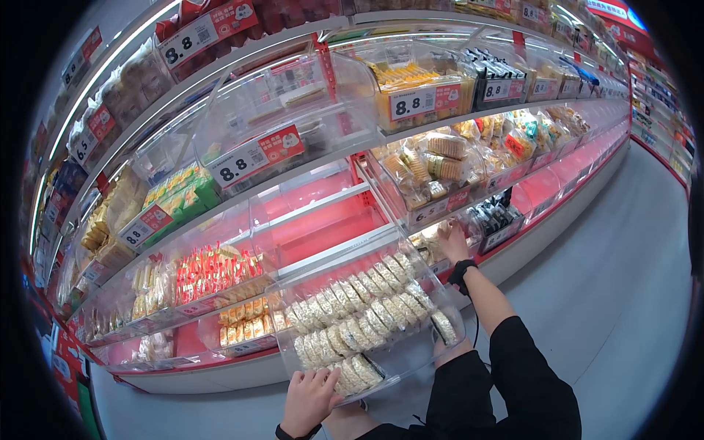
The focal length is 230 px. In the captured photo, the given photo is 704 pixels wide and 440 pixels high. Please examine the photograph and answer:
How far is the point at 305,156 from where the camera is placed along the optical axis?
0.39 meters

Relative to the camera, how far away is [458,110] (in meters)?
0.42

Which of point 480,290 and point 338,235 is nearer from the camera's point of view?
point 480,290

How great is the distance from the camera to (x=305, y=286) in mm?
514

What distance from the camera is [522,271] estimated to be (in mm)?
825

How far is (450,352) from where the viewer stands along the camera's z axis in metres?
0.43

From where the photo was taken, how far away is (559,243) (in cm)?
80.5

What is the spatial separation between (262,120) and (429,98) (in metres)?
0.57

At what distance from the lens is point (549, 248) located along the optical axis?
2.698ft

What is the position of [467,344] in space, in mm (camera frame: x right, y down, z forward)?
(257, 295, 451)

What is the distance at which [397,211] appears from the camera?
618 mm

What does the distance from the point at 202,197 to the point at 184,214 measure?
0.201ft

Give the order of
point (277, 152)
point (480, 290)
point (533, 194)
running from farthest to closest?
point (533, 194)
point (480, 290)
point (277, 152)

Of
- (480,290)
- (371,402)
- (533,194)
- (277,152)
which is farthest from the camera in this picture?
(533,194)

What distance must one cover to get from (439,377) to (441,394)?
45 millimetres

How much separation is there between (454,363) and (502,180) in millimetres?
501

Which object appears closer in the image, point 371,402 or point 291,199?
point 371,402

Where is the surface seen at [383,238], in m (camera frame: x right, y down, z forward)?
(0.051, 0.035, 0.560)

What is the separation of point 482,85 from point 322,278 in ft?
1.92

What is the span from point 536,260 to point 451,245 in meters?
0.68

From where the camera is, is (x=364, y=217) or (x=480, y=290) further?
(x=364, y=217)

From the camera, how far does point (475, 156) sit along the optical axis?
0.55 metres

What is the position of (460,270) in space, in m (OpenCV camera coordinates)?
(0.220, 0.103, 0.469)
